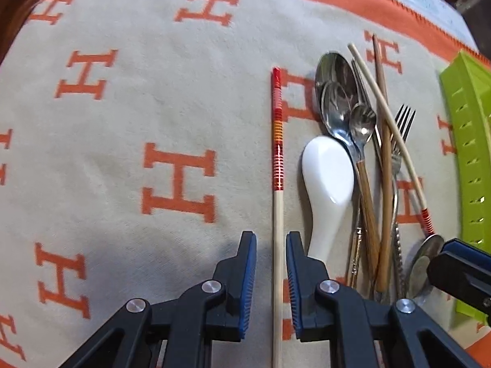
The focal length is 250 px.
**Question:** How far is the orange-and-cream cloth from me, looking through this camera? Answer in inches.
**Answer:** 5.2

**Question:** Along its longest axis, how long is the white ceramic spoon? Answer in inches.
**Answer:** 2.7

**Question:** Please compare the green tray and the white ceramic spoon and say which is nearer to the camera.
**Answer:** white ceramic spoon

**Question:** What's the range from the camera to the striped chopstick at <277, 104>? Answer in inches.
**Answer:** 6.4

